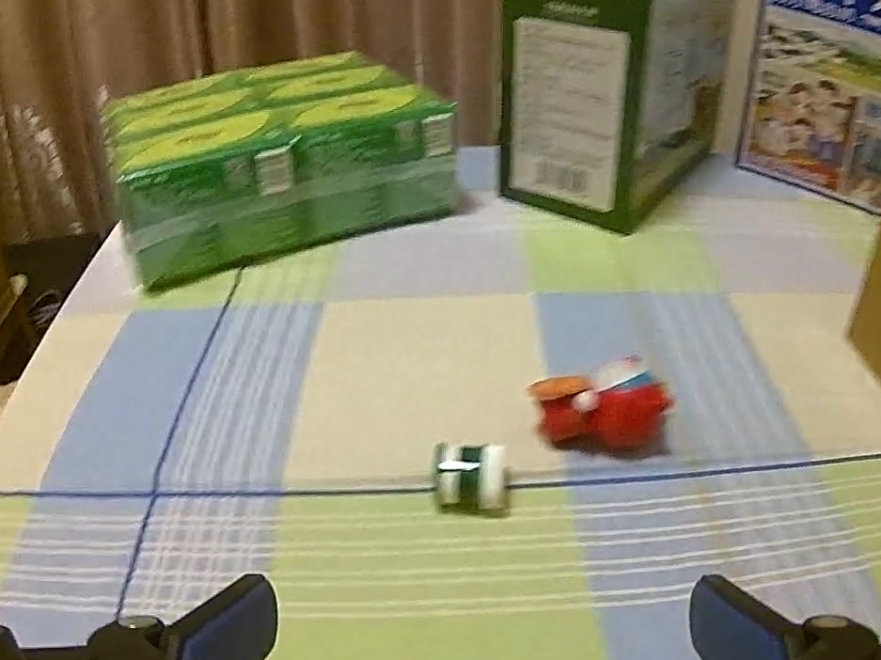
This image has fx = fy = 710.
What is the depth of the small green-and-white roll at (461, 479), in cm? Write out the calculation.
Physical size ≈ 3.5 cm
Edges: (431, 479), (506, 480)
Size in pixels = √((506 - 431)² + (480 - 479)²) = 75 px
Distance from the camera = focal length · physical size / size in pixels = 710 · 3.5 / 75 = 33.1 cm
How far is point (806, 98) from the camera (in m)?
0.600
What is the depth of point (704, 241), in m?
0.557
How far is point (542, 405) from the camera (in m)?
0.359
